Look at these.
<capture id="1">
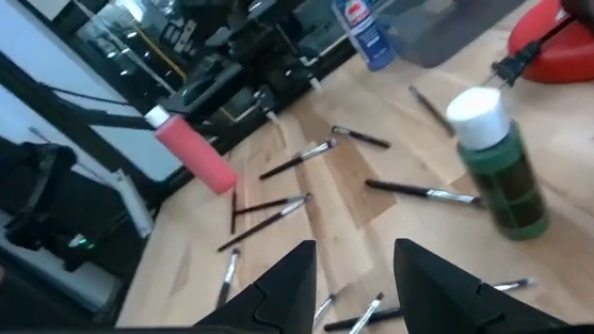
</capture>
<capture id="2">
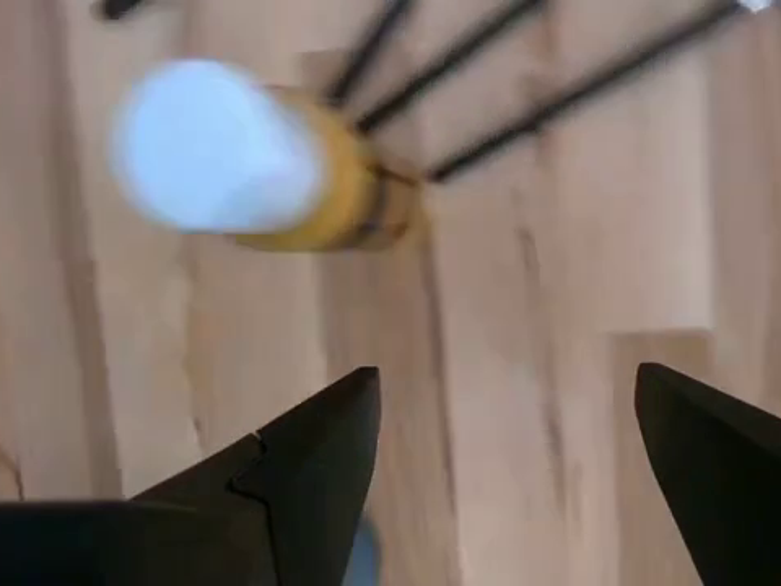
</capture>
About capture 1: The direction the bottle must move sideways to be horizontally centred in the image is left.
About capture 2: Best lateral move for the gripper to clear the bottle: right.
